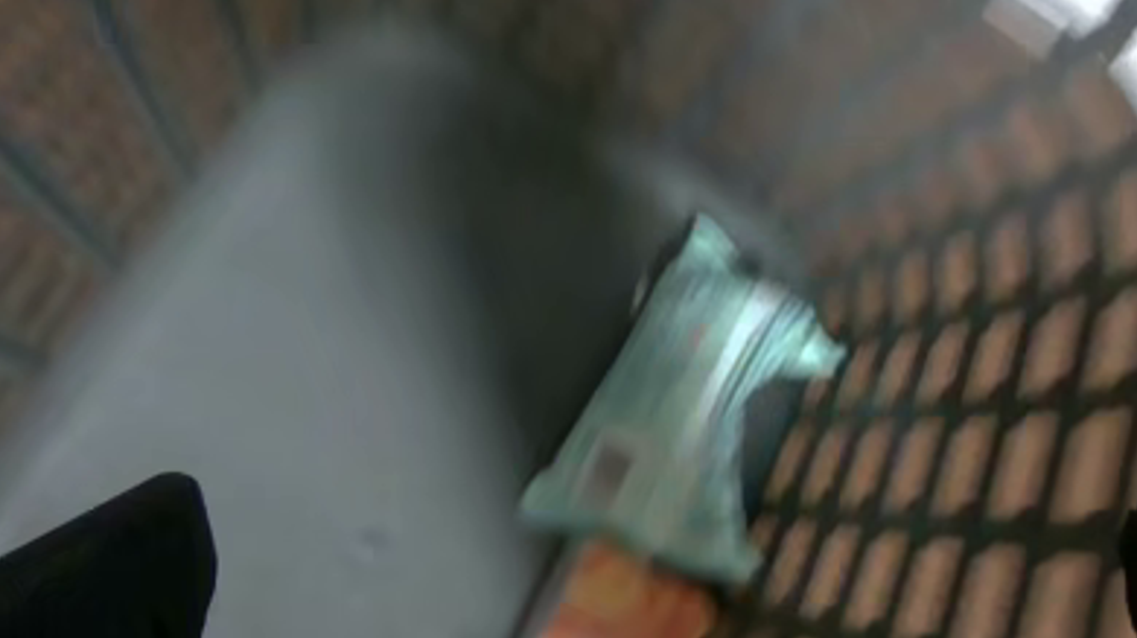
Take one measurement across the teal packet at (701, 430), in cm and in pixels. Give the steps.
Real size ≈ 10.9 cm
Edges: (630, 546), (788, 291)
Apparent size = sqrt((788 - 630)^2 + (546 - 291)^2) = 300 px
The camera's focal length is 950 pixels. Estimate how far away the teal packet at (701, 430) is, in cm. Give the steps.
Depth = focal length * real size / apparent size = 950 * 10.9 / 300 = 34.5 cm
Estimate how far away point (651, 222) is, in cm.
38.4
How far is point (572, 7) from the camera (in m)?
0.331
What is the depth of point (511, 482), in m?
0.338
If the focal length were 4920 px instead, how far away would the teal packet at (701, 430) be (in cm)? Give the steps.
Depth = focal length * real size / apparent size = 4920 * 10.9 / 300 = 178.8 cm
